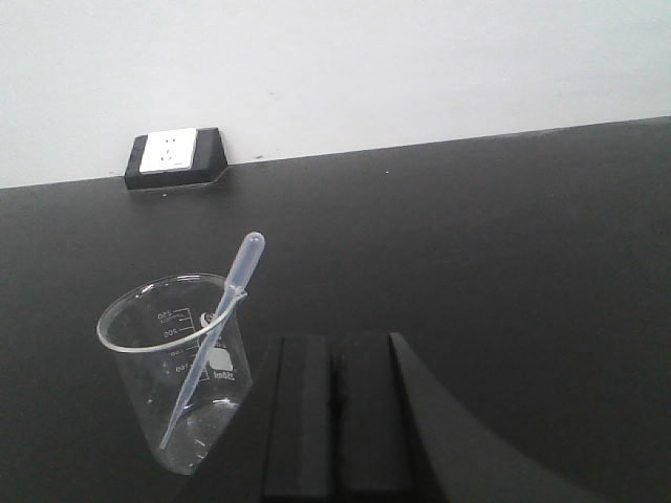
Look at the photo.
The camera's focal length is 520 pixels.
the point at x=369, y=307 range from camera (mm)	428
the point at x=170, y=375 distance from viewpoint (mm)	271
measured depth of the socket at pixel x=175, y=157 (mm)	815
